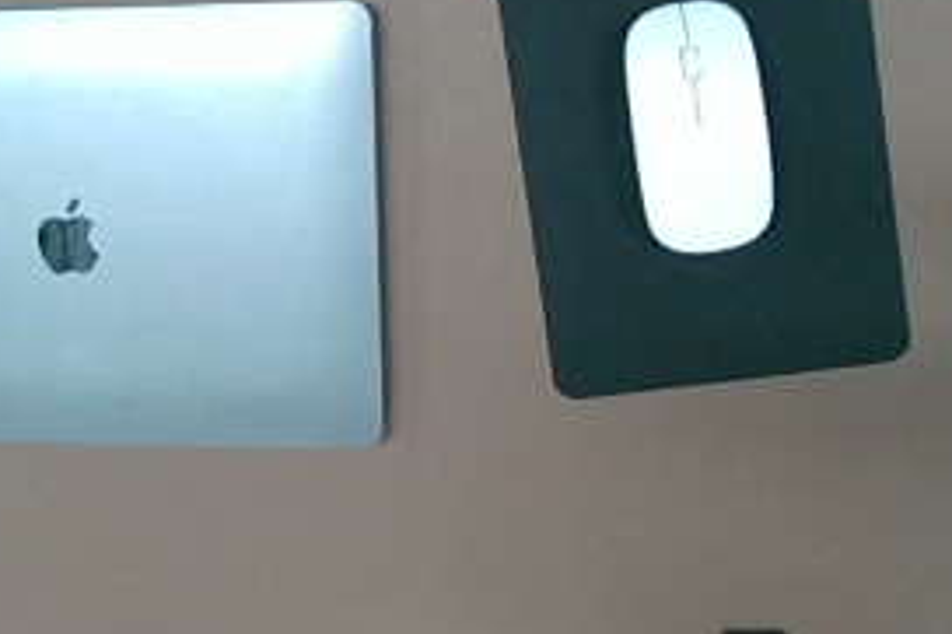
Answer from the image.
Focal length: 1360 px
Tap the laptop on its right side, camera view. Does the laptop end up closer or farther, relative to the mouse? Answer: farther
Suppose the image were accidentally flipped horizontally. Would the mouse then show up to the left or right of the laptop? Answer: left
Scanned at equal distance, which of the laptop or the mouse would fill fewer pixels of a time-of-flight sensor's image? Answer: the mouse
